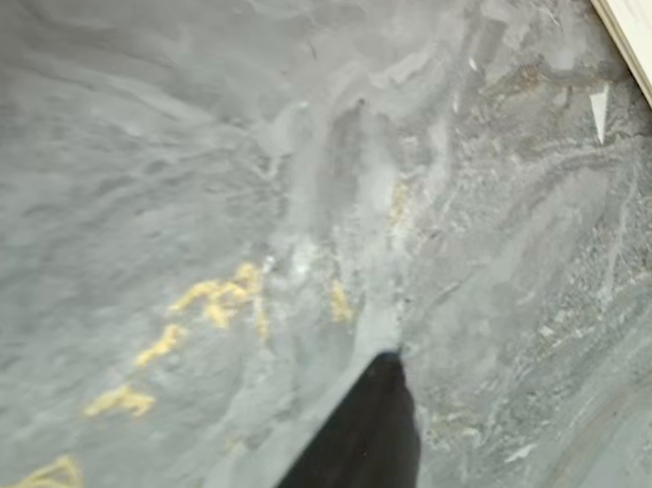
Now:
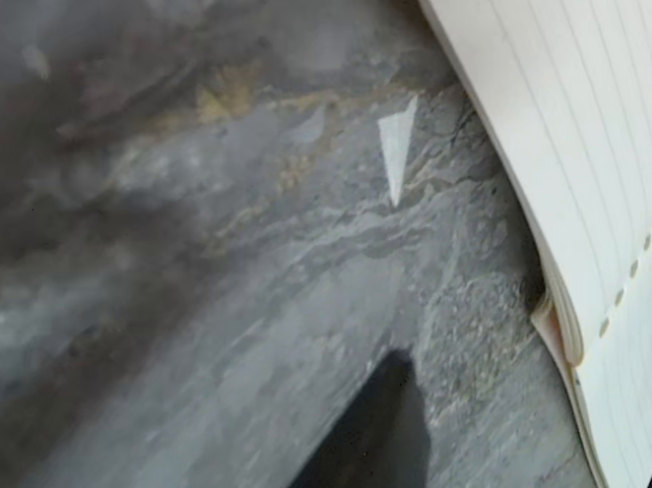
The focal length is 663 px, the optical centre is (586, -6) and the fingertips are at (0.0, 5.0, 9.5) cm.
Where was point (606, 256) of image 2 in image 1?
out of view
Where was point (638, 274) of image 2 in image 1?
out of view
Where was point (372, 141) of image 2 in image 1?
[588, 107]
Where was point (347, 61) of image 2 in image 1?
[574, 65]
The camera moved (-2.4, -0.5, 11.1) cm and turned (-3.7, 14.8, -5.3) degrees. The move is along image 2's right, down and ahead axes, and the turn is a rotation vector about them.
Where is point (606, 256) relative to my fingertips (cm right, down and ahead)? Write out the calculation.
Same point in image 1: out of view, so can't triangulate
Depth by eye ≈ 18.9 cm
Right of the camera ≈ 0.6 cm
Down from the camera ≈ 7.0 cm
Offset = (right, down, depth) - fingertips = (0.6, 7.0, 18.9) - (0.0, 5.0, 9.5) = (0.6, 2.0, 9.4) cm
Would closing now pinch that exact spot? no
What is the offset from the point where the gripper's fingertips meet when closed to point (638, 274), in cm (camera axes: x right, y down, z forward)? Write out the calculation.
Same point in image 1: out of view, so can't triangulate
Depth by eye ≈ 22.7 cm
Right of the camera ≈ 1.8 cm
Down from the camera ≈ 9.0 cm
Offset = (right, down, depth) - fingertips = (1.8, 9.0, 22.7) - (0.0, 5.0, 9.5) = (1.8, 4.0, 13.2) cm
Would closing now pinch that exact spot? no
